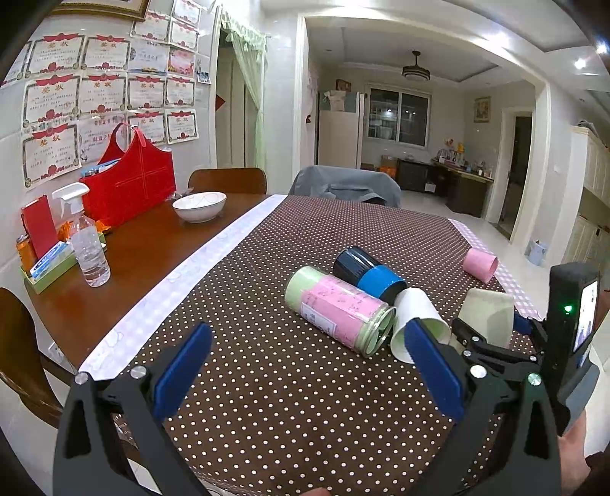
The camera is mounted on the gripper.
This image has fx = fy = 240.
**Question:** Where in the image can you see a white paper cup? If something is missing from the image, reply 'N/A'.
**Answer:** [416, 303]

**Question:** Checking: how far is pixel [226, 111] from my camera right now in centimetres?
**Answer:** 198.8 cm

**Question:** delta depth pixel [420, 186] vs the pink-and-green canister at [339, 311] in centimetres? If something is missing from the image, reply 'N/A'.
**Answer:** 395.1 cm

